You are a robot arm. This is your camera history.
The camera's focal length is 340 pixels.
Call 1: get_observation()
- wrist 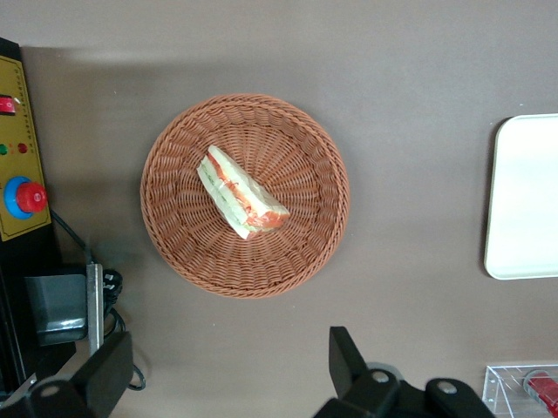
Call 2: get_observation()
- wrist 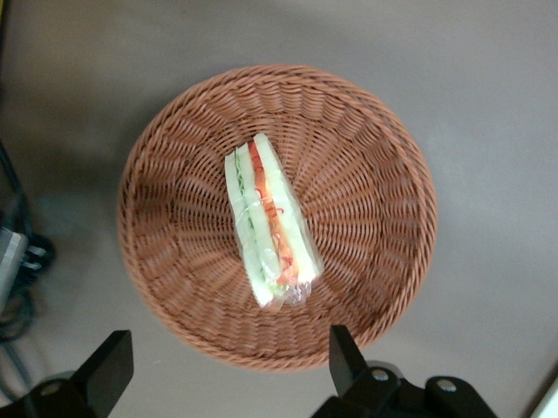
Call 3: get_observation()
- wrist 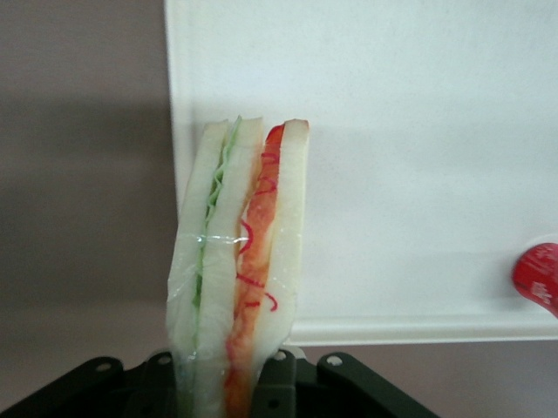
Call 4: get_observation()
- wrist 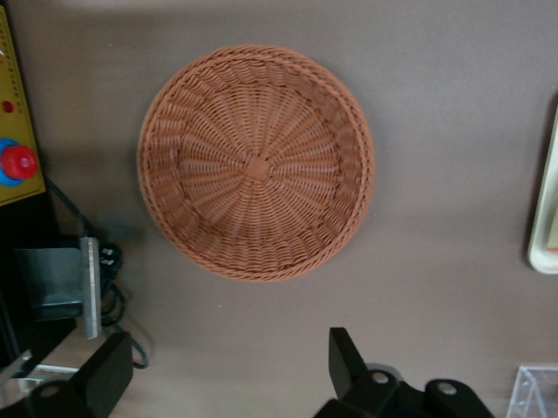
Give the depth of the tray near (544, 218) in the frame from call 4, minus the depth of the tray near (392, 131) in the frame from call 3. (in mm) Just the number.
237
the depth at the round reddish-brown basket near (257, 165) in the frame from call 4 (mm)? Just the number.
454
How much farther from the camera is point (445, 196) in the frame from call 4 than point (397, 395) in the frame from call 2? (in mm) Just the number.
369
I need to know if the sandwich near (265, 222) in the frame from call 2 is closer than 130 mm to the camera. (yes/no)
no
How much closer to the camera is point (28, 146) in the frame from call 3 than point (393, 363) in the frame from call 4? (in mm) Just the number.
338
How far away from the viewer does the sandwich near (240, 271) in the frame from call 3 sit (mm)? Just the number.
115
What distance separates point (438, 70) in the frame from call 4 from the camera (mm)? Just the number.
420
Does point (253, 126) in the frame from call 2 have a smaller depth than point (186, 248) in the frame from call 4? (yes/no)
yes
